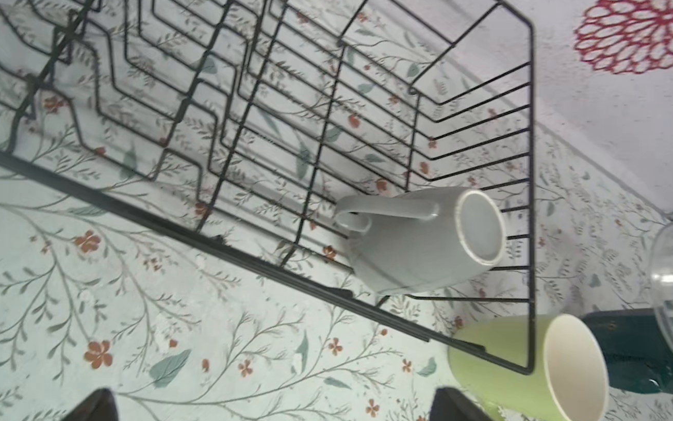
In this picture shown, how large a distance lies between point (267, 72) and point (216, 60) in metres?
0.053

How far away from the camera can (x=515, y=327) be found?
1.120ft

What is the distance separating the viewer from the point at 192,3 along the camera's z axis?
326 mm

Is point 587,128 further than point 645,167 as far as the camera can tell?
No

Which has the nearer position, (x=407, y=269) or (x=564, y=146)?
(x=407, y=269)

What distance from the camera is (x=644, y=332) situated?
1.407 ft

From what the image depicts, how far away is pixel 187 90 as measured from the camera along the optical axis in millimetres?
301

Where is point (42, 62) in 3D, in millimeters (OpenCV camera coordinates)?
(-234, -111, 240)

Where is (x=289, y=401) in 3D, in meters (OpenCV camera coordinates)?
(-0.042, 0.149, 0.286)

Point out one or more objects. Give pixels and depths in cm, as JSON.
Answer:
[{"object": "teal mug", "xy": [634, 359], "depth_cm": 43.0}]

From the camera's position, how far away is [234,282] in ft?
0.932

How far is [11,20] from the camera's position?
0.770 feet

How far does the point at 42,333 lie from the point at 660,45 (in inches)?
29.27

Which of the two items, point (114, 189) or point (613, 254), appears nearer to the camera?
point (114, 189)

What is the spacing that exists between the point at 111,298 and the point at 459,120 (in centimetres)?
46.5

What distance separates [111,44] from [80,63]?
0.103ft

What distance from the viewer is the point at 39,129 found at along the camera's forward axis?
0.752 ft

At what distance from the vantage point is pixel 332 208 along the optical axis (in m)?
0.357
